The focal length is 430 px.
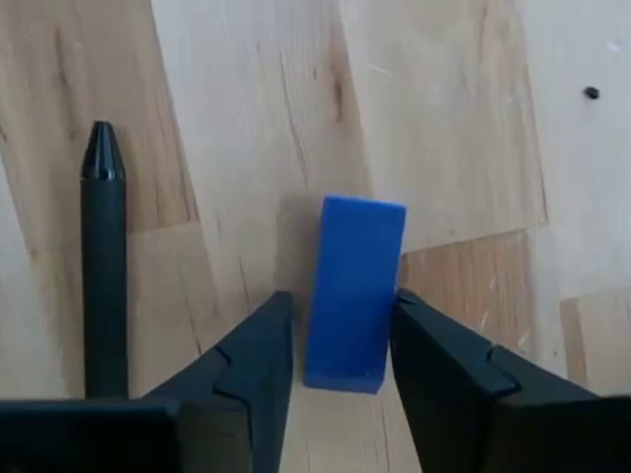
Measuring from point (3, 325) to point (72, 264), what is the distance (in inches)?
0.95

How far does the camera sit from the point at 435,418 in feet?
0.255

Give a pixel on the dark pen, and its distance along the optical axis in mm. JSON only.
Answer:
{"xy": [103, 263], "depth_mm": 99}

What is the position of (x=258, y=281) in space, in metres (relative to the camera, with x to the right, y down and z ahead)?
(-0.015, 0.011, 0.108)

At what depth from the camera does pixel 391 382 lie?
0.377 ft

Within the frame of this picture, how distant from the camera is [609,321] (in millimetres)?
117

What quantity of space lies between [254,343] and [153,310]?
0.045 metres

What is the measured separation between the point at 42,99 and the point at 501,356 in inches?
4.40

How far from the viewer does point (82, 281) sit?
0.105 meters

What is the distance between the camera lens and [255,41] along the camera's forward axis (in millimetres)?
100

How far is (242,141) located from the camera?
0.338 feet

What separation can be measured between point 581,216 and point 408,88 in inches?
2.20

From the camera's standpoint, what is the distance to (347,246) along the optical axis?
94 mm

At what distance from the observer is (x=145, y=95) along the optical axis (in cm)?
10.0

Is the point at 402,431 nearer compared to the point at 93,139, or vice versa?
the point at 93,139

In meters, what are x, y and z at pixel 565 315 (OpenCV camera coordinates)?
(0.067, 0.021, 0.116)

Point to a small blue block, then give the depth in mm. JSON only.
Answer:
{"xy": [352, 292], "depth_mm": 95}
